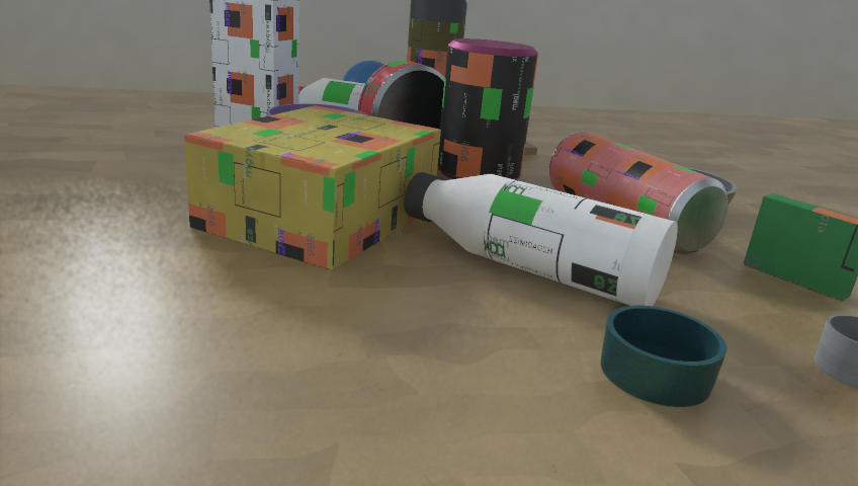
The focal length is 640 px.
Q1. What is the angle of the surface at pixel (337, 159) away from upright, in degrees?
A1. 90°

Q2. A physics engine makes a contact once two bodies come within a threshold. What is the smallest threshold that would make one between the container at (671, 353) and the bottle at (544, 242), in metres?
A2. 0.020m

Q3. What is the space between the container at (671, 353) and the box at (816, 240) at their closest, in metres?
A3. 0.143m

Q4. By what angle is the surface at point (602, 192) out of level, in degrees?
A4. 85°

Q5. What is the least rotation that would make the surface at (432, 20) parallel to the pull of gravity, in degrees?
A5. 1°

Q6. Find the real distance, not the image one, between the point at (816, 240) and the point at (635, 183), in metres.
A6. 0.111m

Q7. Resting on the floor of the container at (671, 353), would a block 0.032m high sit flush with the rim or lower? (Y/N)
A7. N

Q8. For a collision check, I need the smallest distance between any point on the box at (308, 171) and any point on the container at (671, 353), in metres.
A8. 0.151m

